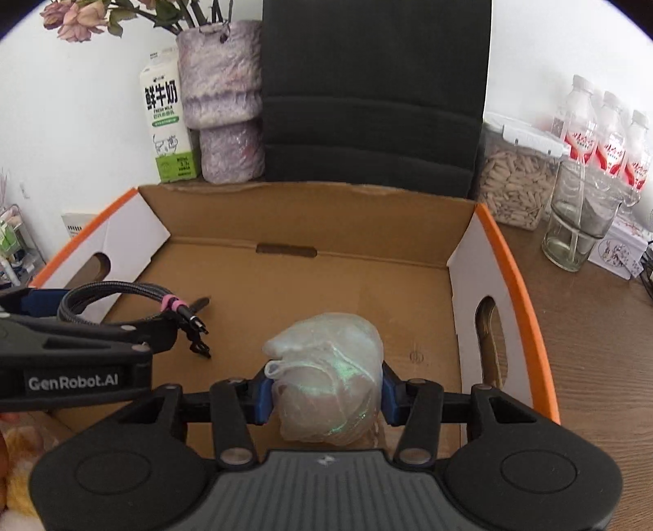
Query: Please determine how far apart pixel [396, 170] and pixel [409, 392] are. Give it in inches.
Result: around 11.5 in
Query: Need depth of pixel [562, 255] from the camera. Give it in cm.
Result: around 27.4 cm
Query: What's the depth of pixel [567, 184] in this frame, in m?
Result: around 0.253 m
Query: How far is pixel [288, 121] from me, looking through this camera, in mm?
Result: around 320 mm
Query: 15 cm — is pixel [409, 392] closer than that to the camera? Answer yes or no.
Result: yes
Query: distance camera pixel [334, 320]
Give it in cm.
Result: around 13.6 cm
